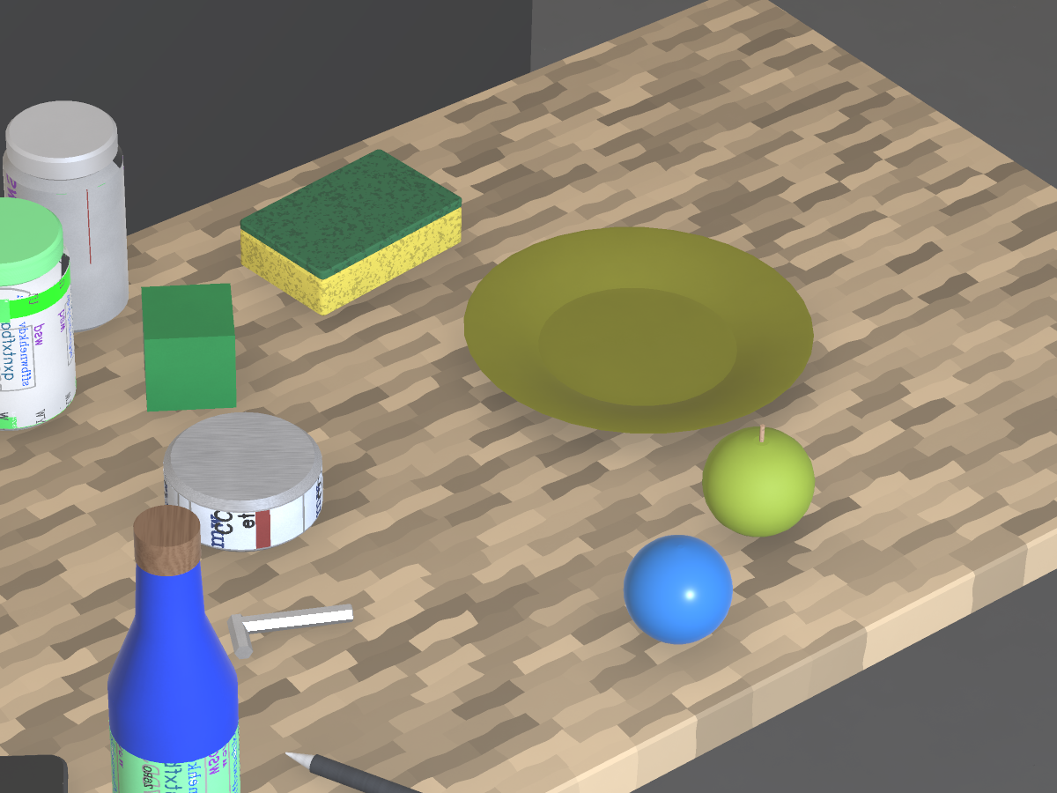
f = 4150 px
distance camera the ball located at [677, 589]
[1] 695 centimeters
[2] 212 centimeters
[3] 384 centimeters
[2] 212 centimeters

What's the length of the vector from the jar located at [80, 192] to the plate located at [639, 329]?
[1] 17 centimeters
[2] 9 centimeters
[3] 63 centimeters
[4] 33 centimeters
[4] 33 centimeters

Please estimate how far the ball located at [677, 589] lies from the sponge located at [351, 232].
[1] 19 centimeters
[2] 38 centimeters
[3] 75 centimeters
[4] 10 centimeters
[2] 38 centimeters

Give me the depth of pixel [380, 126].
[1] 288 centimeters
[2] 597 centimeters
[1] 288 centimeters

